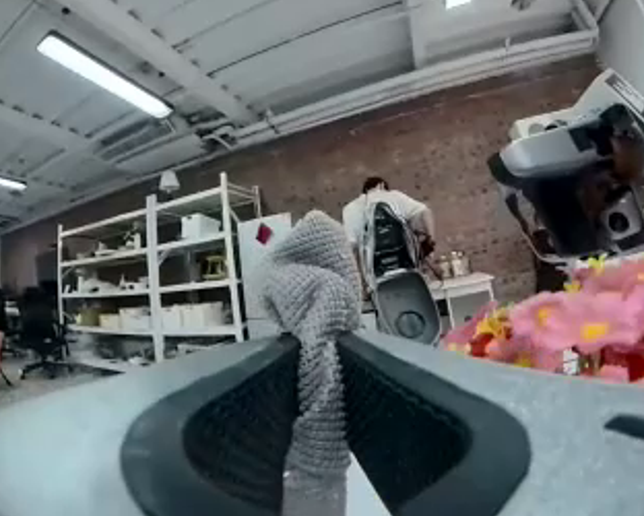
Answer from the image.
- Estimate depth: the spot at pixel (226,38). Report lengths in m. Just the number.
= 2.07
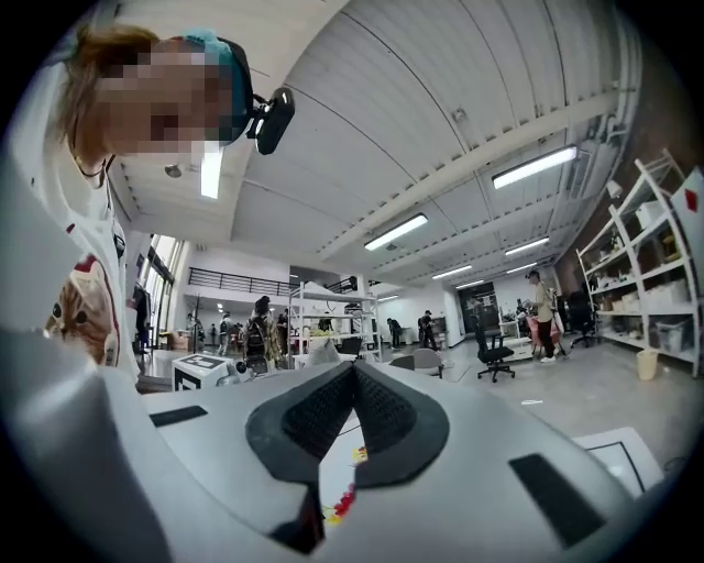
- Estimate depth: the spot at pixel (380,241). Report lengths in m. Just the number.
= 2.82
